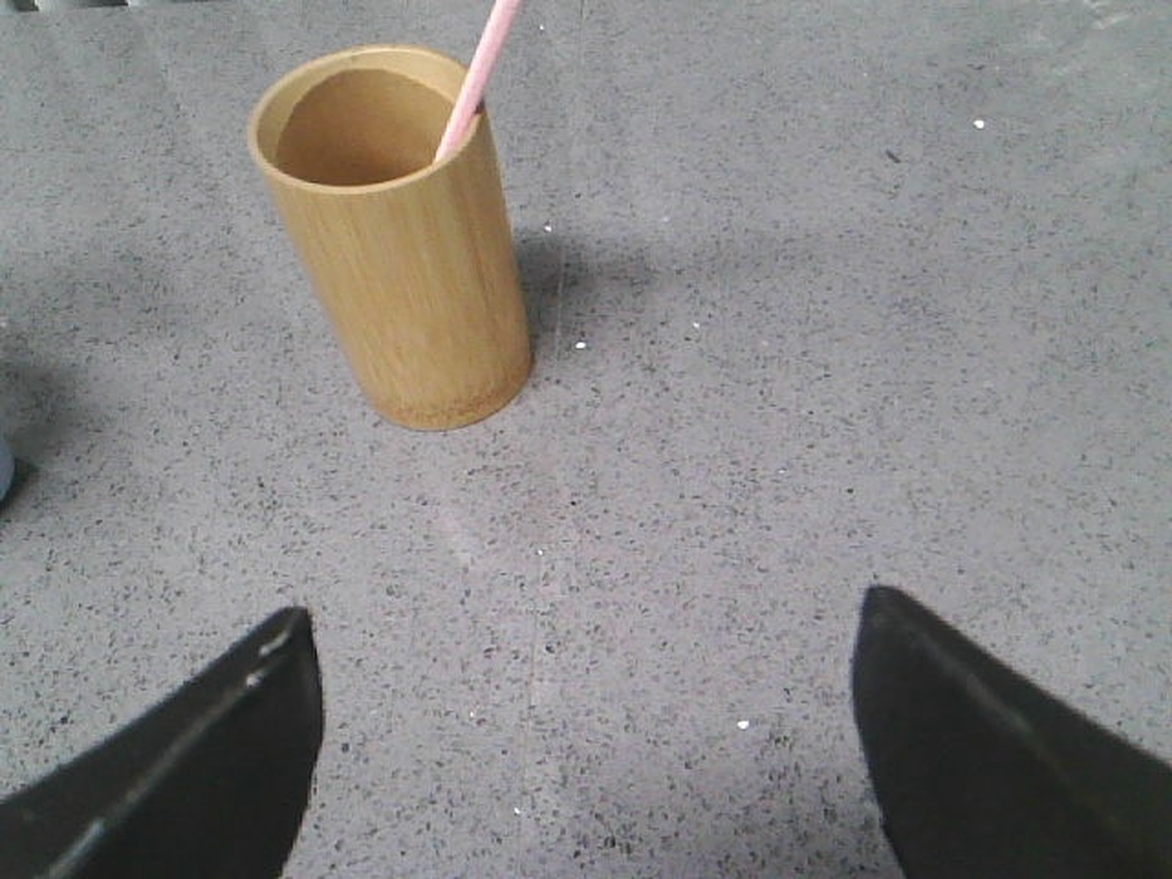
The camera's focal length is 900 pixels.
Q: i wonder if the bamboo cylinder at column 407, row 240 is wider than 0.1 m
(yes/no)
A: No
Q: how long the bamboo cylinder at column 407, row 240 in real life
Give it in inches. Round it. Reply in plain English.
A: The estimated length of the bamboo cylinder at column 407, row 240 is 6 in.
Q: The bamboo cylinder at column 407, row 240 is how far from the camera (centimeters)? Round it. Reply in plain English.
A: The distance between the lens and the bamboo cylinder at column 407, row 240 is 30 cm.
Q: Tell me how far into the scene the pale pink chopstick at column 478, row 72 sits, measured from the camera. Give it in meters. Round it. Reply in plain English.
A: From the lens, the pale pink chopstick at column 478, row 72 is about 0.28 m away.
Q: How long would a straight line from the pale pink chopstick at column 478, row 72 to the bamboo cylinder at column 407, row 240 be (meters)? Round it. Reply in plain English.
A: The real-world distance between the pale pink chopstick at column 478, row 72 and the bamboo cylinder at column 407, row 240 is approximately 0.06 m.
